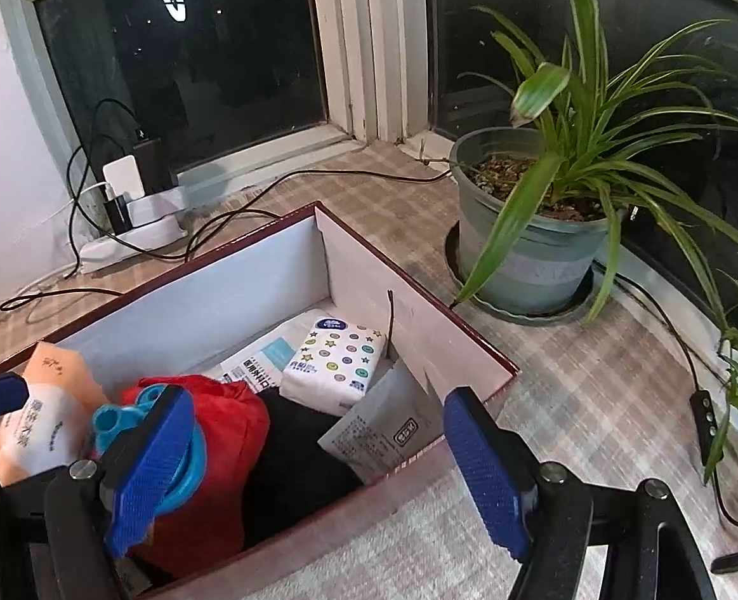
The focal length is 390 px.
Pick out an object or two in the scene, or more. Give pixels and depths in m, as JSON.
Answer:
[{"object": "open box", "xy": [481, 348], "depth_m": 0.191}, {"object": "orange tissue pack", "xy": [48, 404], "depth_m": 0.157}, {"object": "red pouch", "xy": [227, 418], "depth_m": 0.184}, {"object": "potted spider plant", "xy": [537, 239], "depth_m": 0.254}, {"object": "grey sachet", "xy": [386, 430], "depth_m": 0.223}, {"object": "blue funnel", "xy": [112, 421], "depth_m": 0.137}]

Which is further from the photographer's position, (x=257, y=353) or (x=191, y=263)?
(x=257, y=353)

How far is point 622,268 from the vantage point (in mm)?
343

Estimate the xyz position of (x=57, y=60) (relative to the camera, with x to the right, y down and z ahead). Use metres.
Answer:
(-0.344, -0.276, 0.275)

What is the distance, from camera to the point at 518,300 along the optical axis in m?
0.308

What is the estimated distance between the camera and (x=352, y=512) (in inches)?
5.98

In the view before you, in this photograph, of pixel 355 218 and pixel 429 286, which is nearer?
pixel 429 286

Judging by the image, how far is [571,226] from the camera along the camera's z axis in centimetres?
23.1

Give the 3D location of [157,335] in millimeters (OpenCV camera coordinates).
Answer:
(-151, 27, 253)

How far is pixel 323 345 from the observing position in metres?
0.254

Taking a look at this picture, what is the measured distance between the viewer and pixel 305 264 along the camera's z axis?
0.305 meters

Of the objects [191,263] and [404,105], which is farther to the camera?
[404,105]

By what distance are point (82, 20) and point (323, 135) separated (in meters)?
0.380

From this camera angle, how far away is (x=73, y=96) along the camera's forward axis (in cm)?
31.7

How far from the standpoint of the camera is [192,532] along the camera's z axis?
6.02 inches

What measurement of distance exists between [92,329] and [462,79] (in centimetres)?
48.9

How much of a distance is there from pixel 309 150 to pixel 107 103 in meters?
0.290

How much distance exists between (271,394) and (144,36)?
0.430m
